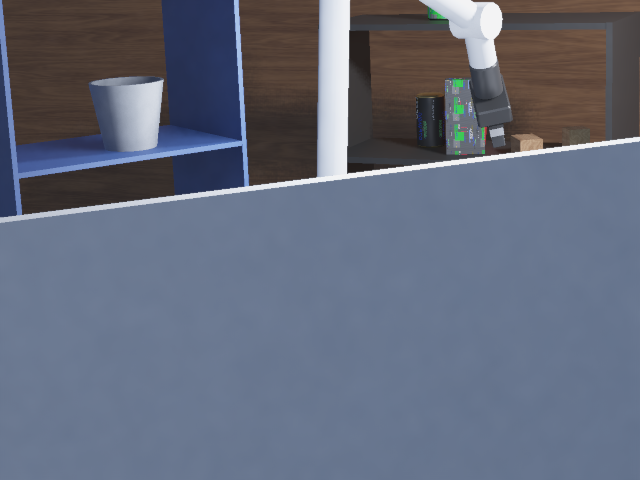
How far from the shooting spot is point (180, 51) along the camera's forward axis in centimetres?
172.8

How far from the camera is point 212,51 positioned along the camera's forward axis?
5.446ft

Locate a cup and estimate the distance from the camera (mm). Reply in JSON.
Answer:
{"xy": [128, 111], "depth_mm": 1579}

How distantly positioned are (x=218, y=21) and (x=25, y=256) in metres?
0.566

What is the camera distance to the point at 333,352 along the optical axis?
1.284m

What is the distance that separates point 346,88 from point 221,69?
0.275 metres

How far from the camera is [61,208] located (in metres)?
4.744

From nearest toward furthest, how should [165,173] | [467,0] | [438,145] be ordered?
[467,0]
[438,145]
[165,173]

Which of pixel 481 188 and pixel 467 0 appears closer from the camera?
pixel 481 188

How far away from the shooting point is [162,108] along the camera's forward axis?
449.1 centimetres

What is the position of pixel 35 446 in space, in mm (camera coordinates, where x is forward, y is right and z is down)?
(1187, -238, 173)

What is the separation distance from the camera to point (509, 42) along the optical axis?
397.1cm

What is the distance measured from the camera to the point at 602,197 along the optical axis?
4.497 ft

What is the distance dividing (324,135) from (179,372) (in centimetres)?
71.5

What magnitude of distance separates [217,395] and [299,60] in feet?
10.116

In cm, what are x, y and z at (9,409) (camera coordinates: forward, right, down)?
(117.1, -25.7, 14.0)

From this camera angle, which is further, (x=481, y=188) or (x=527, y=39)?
(x=527, y=39)

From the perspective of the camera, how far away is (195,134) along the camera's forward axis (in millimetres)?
1697
